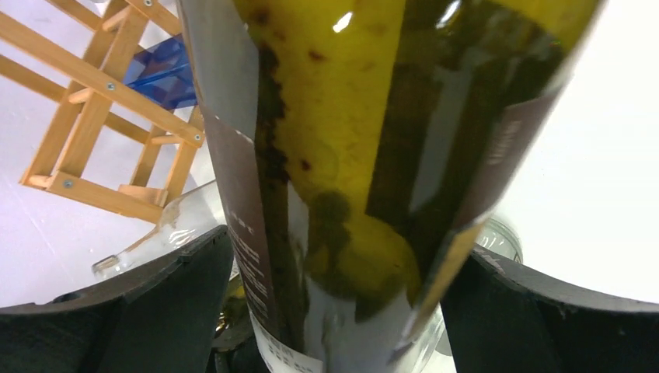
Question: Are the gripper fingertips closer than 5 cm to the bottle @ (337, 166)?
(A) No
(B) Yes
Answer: A

